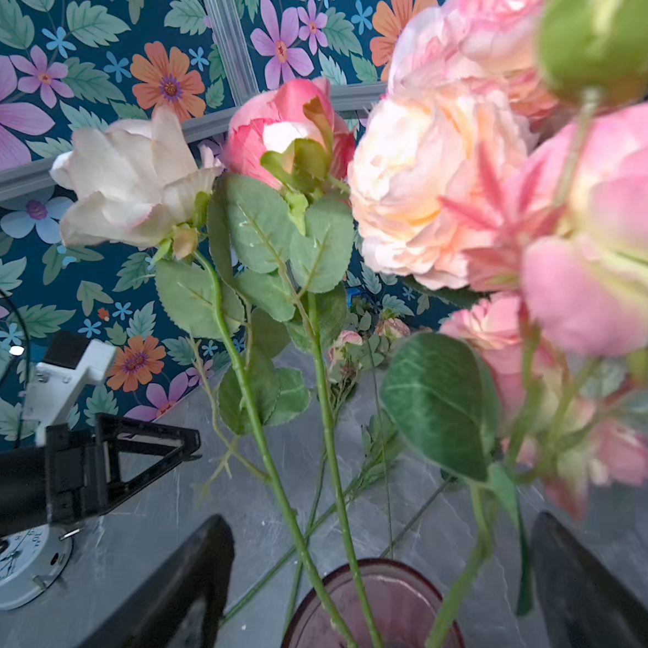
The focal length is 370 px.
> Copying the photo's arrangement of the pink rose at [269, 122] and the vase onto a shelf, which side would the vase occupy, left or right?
Right
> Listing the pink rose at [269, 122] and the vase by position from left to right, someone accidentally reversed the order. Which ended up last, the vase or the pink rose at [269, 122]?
The pink rose
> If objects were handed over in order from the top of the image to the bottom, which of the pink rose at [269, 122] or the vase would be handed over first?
The pink rose
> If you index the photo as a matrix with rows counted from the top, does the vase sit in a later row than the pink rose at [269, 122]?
Yes
